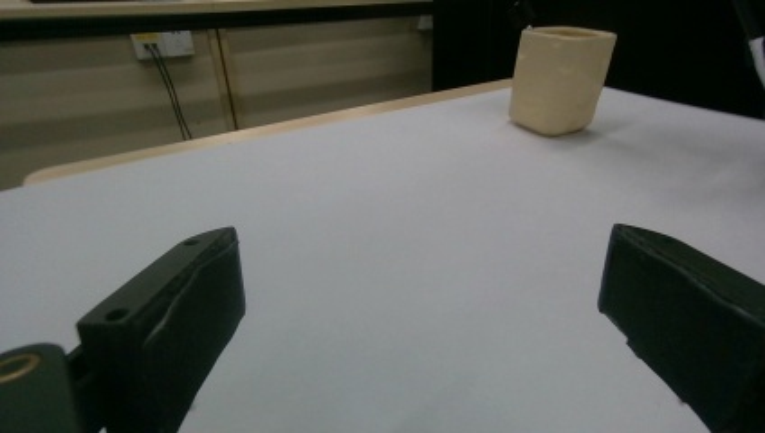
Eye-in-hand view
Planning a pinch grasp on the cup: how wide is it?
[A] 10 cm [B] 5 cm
A
